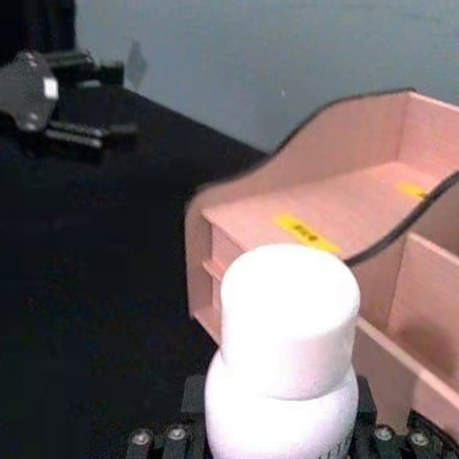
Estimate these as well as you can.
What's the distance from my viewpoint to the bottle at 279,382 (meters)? 0.119 m
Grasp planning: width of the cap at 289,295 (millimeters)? 31 mm
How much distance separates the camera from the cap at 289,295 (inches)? 4.6 in
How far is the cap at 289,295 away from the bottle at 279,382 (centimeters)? 2.0 cm
